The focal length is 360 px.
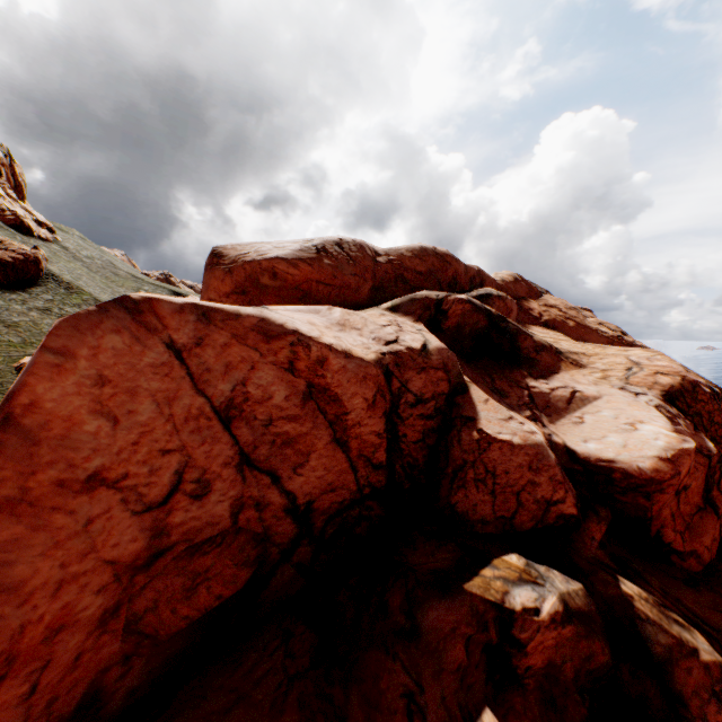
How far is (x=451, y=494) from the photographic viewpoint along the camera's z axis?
14.9 metres

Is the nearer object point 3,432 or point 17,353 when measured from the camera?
point 3,432

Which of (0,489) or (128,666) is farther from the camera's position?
(128,666)

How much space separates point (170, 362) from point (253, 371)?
9.27ft

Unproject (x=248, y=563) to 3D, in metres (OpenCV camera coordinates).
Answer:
(-3.77, 6.80, 12.12)

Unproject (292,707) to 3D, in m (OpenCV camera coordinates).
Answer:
(-1.71, 8.68, 9.03)

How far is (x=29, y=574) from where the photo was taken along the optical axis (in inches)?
335

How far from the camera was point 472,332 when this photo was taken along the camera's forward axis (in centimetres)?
2197

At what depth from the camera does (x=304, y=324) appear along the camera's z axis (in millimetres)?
15594

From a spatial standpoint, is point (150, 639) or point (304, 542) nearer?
point (150, 639)

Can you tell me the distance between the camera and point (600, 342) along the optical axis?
33.4m

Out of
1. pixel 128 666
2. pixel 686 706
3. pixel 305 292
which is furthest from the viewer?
pixel 305 292

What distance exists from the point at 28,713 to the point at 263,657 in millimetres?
5322

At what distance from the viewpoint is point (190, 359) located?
1213 cm

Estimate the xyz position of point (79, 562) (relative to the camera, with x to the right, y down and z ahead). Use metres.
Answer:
(-7.22, 5.17, 9.27)

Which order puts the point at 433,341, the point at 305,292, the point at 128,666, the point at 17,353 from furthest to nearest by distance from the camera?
1. the point at 17,353
2. the point at 305,292
3. the point at 433,341
4. the point at 128,666

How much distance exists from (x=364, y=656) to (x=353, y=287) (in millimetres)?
20305

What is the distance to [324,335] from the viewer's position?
15359 millimetres

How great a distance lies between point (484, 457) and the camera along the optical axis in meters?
14.7

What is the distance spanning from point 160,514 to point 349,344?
9.29 m

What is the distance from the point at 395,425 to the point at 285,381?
5.24 meters

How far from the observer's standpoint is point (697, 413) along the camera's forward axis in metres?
19.0

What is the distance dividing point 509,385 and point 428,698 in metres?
13.8
